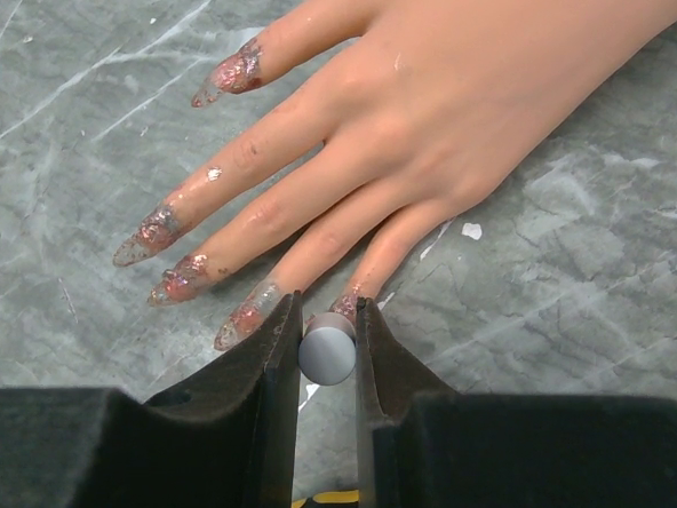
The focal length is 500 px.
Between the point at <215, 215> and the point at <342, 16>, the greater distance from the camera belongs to the point at <215, 215>.
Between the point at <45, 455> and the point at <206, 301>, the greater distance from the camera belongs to the point at <206, 301>.
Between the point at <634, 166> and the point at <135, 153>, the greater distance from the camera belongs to the point at <135, 153>.
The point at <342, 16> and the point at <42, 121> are 149 mm apart.
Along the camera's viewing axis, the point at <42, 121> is 223 mm out.
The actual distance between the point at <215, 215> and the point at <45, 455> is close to 175 mm.
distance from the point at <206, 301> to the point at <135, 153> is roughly 71 mm
